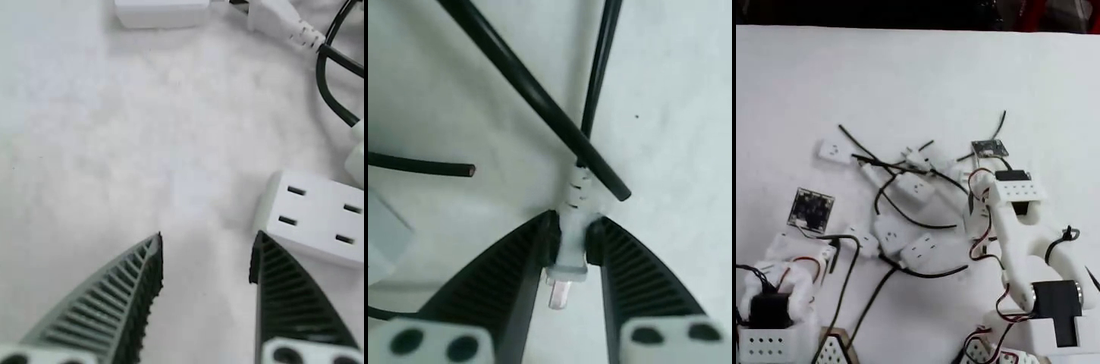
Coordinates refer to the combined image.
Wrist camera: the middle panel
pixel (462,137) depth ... 11.4 centimeters.
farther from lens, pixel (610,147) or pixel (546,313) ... Pixel (546,313).
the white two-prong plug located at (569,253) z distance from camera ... 12.1 centimeters.
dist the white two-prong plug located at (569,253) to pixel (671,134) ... 5.3 centimeters.
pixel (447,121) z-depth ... 11.1 centimeters.
